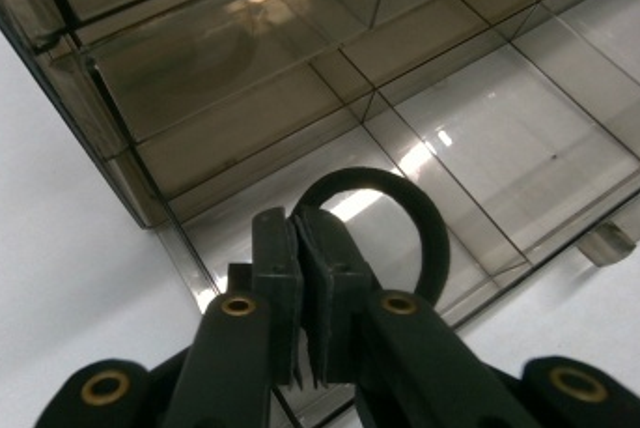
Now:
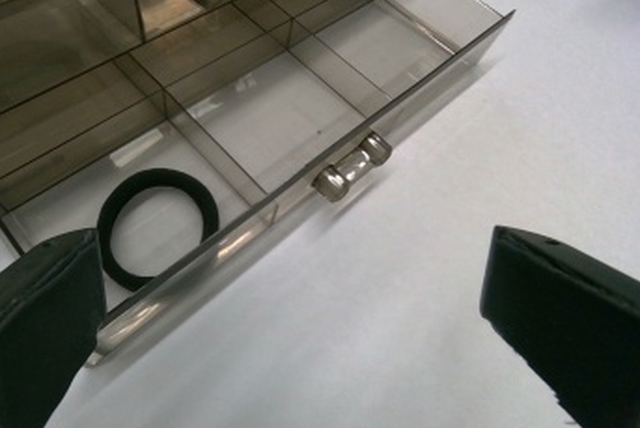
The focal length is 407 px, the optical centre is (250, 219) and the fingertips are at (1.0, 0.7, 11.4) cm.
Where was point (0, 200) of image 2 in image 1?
[174, 211]
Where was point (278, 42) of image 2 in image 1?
[502, 34]
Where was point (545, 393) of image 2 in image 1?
out of view
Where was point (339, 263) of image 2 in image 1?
[589, 344]
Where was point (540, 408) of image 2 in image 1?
out of view
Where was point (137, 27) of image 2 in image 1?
[371, 15]
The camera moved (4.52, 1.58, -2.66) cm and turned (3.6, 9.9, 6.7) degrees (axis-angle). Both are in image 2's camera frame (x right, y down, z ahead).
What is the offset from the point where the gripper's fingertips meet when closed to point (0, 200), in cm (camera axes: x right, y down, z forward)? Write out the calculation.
Match in image 1: (174, 211)
Lens distortion: small
With the camera's turn undone = (174, 211) rotated by (-3.6, -9.9, -6.7) degrees = (99, 250)
Parallax in x = 99 - 0 = 99 px
Pixels from centre = 99 - 250 = -151 px
Depth = (focal length * move right - pixels from centre * move ahead) / parallax = (407 * 4.52 - (-151) * (-2.66)) / 99 = (1839.64 - 401.66) / 99 = 1437.98 / 99 = 14.5 cm
Right of the camera = (x - centre x) * depth / focal length = (0 - 250) * 14.5 / 407 = -8.9 cm
Down from the camera = (y - centre y) * depth / focal length = (200 - 219) * 14.5 / 407 = -0.7 cm
Offset = (right, down, depth) - fingertips = (-8.9, -0.7, 14.5) - (1.0, 0.7, 11.4) = (-9.9, -1.4, 3.1) cm
Between the fingers? no
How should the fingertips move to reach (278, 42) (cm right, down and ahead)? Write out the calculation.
Match in image 1: (502, 34)
Lens distortion: small
With the camera's turn undone = (502, 34) rotated by (-3.6, -9.9, -6.7) degrees = (390, 56)
Parallax in x = 390 - 278 = 112 px
Pixels from centre = 390 - 250 = 140 px
Depth = (focal length * move right - pixels from centre * move ahead) / parallax = (407 * 4.52 - 140 * (-2.66)) / 112 = (1839.64 - (-372.4)) / 112 = 2212.04 / 112 = 19.8 cm
Right of the camera = (x - centre x) * depth / focal length = (278 - 250) * 19.8 / 407 = 1.4 cm
Down from the camera = (y - centre y) * depth / focal length = (42 - 219) * 19.8 / 407 = -8.6 cm
Offset = (right, down, depth) - fingertips = (1.4, -8.6, 19.8) - (1.0, 0.7, 11.4) = (0.4, -9.3, 8.4) cm
Between the fingers? no
